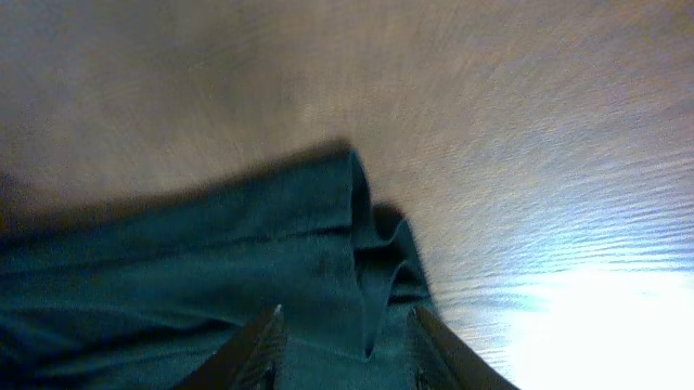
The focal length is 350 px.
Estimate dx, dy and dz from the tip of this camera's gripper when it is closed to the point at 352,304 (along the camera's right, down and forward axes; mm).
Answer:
(6, 30, 112)

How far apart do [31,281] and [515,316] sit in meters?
0.33

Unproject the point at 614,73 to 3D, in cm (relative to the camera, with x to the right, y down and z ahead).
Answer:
(12.8, -5.7, 16.5)

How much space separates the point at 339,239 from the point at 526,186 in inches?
4.08

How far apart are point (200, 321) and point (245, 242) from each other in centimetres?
6.5

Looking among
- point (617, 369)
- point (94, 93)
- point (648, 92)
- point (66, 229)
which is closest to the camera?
point (648, 92)

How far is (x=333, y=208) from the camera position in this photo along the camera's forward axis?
0.20m

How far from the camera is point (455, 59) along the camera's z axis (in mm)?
179

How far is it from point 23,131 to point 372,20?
248mm

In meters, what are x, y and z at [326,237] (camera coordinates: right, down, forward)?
(-0.010, 0.026, 0.205)

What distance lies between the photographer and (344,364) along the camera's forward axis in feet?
0.70

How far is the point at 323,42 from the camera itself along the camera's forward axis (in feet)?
0.63

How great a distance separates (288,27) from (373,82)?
0.186ft

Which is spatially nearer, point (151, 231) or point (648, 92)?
point (648, 92)

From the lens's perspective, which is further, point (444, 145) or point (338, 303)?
point (338, 303)

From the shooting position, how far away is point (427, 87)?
0.18 m

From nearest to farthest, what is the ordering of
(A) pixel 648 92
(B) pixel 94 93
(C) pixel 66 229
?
(A) pixel 648 92, (B) pixel 94 93, (C) pixel 66 229

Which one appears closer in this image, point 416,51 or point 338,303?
point 416,51

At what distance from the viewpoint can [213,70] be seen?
8.11 inches

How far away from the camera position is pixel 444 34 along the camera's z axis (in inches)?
7.02

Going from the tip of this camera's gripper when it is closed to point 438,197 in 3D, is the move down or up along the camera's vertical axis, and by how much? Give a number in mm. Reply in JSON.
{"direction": "up", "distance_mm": 33}

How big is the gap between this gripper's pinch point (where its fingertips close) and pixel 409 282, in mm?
112

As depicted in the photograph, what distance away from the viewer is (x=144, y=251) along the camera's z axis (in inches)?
9.21

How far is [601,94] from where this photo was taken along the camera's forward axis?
6.61 inches

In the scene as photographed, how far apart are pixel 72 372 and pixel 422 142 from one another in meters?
0.30

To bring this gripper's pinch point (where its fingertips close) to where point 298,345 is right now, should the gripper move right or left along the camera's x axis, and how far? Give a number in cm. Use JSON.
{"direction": "left", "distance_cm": 2.7}

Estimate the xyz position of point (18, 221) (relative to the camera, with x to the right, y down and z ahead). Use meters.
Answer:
(-0.236, 0.020, 0.253)
